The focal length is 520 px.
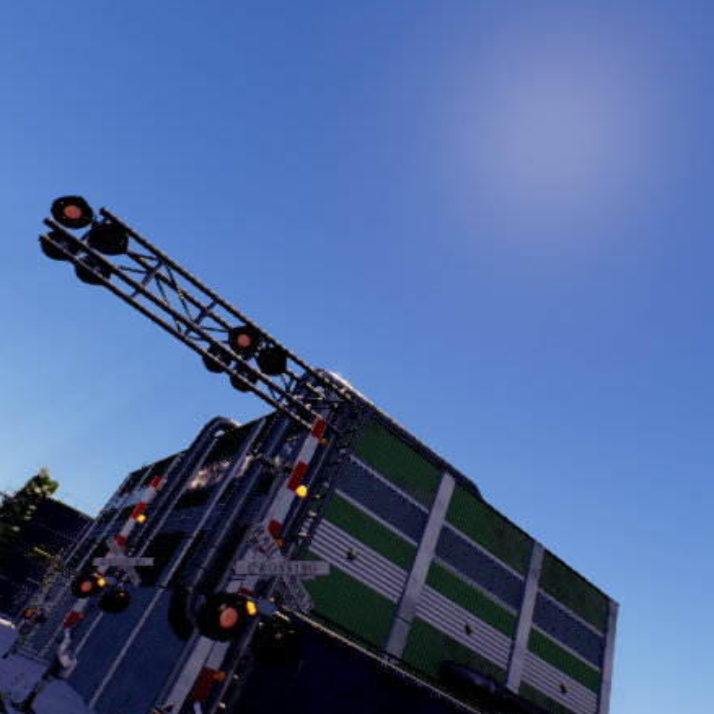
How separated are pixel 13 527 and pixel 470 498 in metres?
60.2

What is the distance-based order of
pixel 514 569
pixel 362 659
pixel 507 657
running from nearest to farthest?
pixel 362 659 < pixel 507 657 < pixel 514 569

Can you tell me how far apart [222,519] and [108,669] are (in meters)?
9.43

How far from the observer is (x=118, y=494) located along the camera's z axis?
56.7 metres

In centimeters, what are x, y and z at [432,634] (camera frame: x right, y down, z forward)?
(385, 1341, 2587)

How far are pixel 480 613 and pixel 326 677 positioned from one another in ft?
43.5

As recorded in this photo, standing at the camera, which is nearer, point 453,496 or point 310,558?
point 310,558

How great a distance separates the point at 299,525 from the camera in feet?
42.5

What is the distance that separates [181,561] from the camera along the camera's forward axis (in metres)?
28.0

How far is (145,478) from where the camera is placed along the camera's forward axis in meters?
50.8

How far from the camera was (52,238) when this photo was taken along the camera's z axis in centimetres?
1203

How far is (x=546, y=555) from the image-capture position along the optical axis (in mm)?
31756

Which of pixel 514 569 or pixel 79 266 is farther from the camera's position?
pixel 514 569

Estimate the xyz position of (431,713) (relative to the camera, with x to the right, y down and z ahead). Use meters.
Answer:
(2.75, 12.46, 18.96)

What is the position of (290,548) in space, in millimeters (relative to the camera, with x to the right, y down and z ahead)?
(-1214, 3777, 10812)

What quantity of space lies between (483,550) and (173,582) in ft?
51.9

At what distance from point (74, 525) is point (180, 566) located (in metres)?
51.7

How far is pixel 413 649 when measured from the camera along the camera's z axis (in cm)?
2509

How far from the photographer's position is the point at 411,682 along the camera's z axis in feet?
61.3

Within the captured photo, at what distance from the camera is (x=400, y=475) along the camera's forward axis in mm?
27289

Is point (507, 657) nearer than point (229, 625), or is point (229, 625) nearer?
point (229, 625)

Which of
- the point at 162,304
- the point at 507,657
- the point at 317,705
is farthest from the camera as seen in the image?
the point at 507,657

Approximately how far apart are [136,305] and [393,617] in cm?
1954
